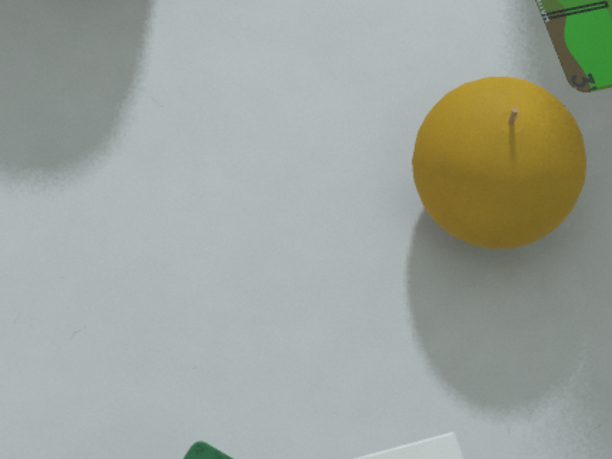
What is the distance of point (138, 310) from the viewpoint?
70.7cm

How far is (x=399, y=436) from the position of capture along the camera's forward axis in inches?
27.03

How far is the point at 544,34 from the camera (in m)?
0.782

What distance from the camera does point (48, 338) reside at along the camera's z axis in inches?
27.54

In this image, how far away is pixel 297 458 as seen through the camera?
68.0 cm

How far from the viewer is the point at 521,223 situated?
26.88 inches

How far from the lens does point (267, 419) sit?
687mm

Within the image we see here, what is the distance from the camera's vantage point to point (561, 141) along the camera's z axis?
681mm

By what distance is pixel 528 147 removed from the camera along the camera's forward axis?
0.674 m
